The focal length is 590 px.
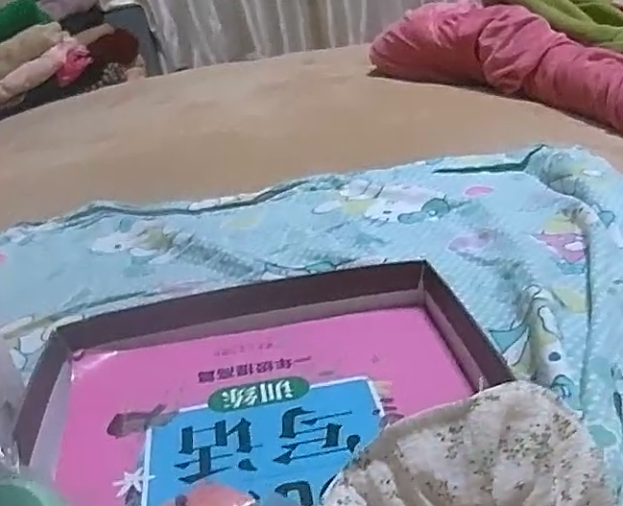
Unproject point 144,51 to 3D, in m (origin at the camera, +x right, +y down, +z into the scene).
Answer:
(-0.734, -0.963, 2.552)

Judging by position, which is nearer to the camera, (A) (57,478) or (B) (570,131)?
(A) (57,478)

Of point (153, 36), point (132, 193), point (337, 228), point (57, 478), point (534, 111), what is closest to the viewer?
point (57, 478)

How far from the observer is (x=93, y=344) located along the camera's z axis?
0.330 meters

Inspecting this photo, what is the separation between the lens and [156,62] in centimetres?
260.6

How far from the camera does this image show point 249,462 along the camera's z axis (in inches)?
9.71

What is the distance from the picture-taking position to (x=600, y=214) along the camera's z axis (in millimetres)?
442

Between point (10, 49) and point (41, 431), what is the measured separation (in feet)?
5.976

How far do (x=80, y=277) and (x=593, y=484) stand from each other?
0.443m

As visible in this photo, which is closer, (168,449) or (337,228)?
(168,449)

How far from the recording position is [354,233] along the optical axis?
46.2cm

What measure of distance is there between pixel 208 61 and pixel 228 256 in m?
2.493

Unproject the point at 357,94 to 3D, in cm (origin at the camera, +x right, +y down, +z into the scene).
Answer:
(7.8, -27.8, 100.3)

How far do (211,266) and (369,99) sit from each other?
1.964 feet

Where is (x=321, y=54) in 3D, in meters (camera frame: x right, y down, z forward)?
(0.028, -0.583, 1.654)

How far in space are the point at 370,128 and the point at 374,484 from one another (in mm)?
683

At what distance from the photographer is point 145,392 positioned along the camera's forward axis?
0.302 m

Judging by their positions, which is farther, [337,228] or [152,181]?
[152,181]

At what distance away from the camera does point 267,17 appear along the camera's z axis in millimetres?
2694

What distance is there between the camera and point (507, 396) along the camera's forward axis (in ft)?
0.445

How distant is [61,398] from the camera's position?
0.969ft

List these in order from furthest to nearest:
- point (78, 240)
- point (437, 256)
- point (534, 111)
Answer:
point (534, 111) > point (78, 240) > point (437, 256)

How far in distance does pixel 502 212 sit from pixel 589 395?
0.829 feet
